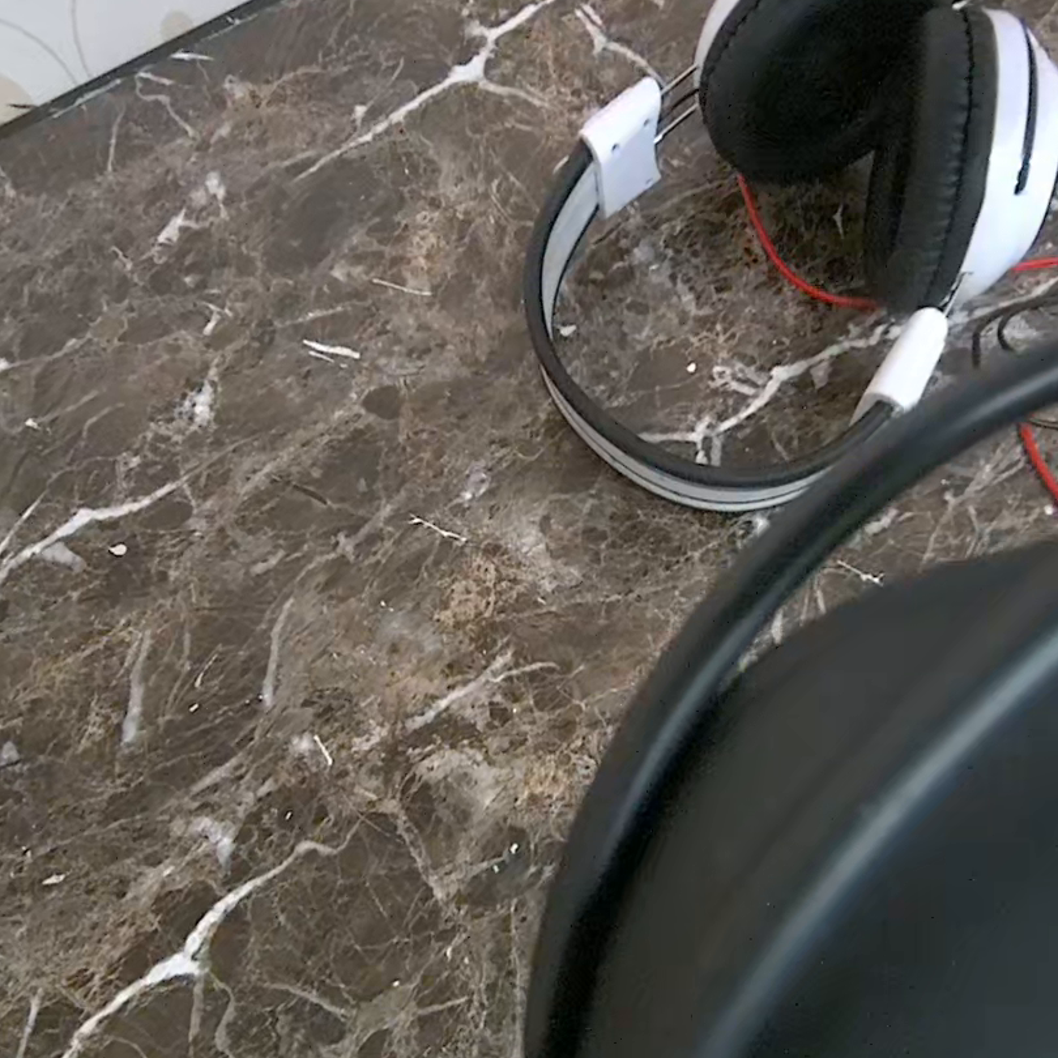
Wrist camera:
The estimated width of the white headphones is 14 centimeters.
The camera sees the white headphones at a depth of 35 centimeters.
